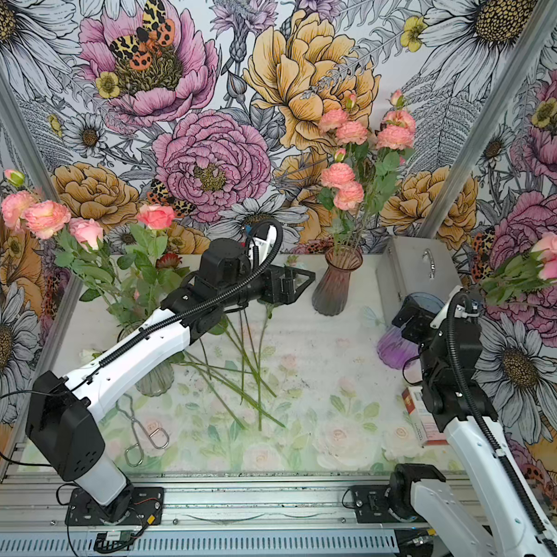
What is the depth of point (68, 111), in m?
0.891
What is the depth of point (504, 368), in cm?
87.1
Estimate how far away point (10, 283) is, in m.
0.901
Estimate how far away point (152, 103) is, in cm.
88.6
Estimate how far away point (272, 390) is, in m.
0.922
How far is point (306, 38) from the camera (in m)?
0.789
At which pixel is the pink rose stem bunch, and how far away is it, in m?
(77, 241), 0.665 m
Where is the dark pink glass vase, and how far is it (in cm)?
(327, 296), 102.6 cm
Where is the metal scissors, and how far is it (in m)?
(133, 456), 0.825 m
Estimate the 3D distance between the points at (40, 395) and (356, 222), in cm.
103.5
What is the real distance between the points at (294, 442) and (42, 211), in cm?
73.3
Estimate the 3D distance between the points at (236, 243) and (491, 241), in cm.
74.5
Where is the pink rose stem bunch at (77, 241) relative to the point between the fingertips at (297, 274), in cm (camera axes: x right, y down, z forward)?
-42.4, -6.0, -4.9
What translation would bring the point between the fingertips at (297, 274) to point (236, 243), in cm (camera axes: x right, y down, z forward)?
-12.5, -4.5, -13.2
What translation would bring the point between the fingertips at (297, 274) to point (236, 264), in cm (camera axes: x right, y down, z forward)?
-12.6, -1.1, -14.5
